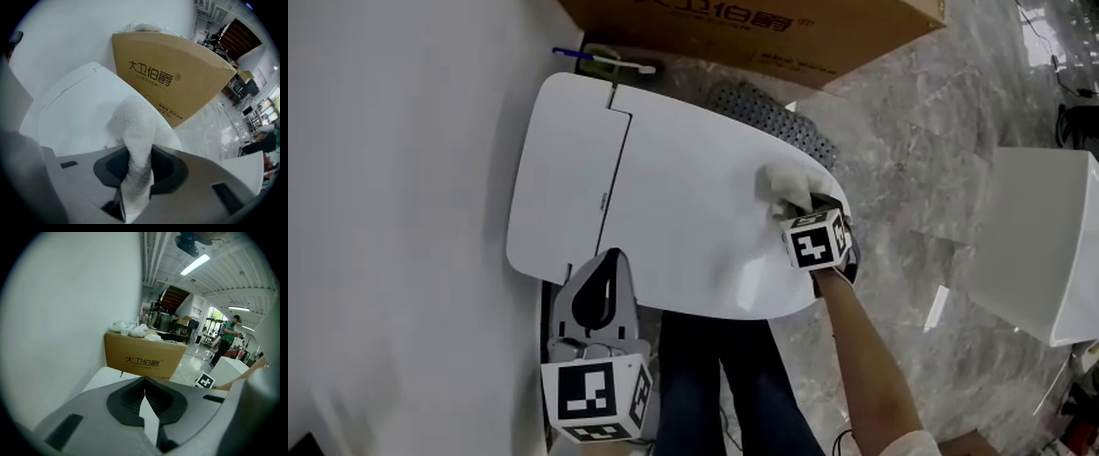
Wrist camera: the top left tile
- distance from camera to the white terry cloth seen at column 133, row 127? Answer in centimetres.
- 10.3 cm from the camera.
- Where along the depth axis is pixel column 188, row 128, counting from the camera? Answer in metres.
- About 0.654 m.
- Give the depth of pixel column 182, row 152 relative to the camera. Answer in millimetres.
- About 65 mm from the camera.
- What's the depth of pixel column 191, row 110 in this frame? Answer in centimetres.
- Looks like 38.7 cm.
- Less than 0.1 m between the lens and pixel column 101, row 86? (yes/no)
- no
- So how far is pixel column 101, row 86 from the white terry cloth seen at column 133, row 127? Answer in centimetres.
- Around 19.3 cm, point to point.
